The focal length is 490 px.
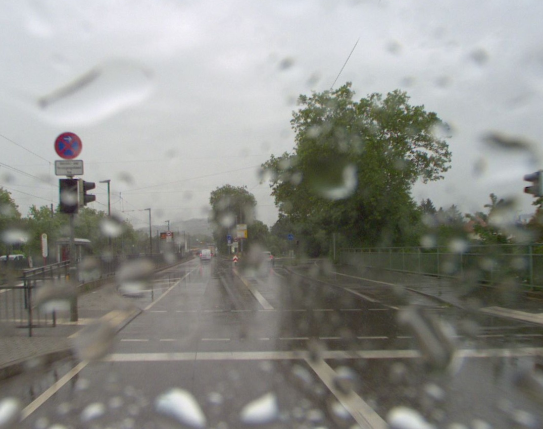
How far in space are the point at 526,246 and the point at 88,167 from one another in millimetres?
13590

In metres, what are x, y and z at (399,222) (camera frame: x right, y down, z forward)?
(8.97, 0.71, 37.01)

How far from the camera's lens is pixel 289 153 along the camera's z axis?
41.6 meters

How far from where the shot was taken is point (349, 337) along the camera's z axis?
8598 mm

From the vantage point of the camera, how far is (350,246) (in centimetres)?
4102

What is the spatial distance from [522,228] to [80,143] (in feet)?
56.4

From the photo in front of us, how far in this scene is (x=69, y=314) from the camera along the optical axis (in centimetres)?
1064

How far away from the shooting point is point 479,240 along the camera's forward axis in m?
18.7

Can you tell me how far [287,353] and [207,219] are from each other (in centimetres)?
4998

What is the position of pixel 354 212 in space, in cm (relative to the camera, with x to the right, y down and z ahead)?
(568, -2, 3620)

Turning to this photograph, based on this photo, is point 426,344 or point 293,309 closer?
point 426,344

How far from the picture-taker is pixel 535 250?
1645 cm

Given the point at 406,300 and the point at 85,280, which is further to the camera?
the point at 85,280

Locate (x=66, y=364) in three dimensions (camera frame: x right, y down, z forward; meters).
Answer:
(-2.86, 2.07, 6.38)

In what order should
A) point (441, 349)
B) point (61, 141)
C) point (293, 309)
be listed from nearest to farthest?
point (441, 349) < point (61, 141) < point (293, 309)

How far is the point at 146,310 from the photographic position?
39.9 ft

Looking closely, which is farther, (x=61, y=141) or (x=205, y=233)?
(x=205, y=233)

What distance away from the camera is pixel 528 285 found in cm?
1565

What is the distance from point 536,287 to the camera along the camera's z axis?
14.7m

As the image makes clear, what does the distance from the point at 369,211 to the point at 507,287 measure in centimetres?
2610

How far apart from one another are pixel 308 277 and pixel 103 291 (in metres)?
11.5

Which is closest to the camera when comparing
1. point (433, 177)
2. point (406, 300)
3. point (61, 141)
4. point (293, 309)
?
point (61, 141)

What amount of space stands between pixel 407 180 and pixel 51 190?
95.5 ft
